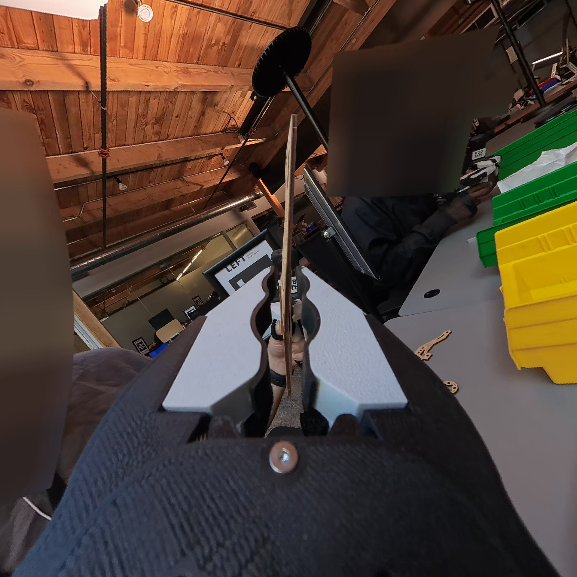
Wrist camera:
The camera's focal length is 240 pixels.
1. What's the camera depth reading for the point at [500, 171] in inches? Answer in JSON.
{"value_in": 39.5}
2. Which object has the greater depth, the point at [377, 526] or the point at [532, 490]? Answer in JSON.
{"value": "point at [532, 490]"}
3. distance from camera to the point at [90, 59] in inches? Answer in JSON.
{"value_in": 86.8}
